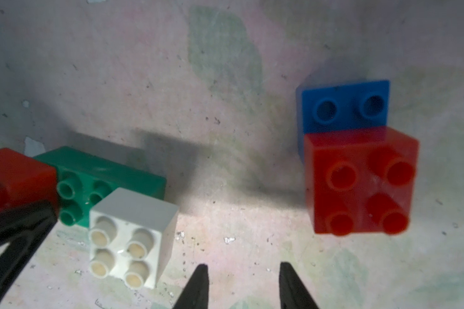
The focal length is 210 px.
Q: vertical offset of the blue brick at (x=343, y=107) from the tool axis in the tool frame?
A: The TCP, moving up or down in the end effector's frame to center on the blue brick at (x=343, y=107), needs to go 6.5 centimetres up.
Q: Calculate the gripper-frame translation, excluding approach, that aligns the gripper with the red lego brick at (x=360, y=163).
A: Shift it 3.9 centimetres to the right and 5.4 centimetres up.
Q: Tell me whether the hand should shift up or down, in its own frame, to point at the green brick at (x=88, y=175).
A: In the gripper frame, pointing straight at the green brick at (x=88, y=175) requires the gripper to move up.
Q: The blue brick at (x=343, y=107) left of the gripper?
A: Nope
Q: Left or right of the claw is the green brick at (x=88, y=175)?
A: Pretty sure it's left.
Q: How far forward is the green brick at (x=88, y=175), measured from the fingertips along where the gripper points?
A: 2.6 centimetres.
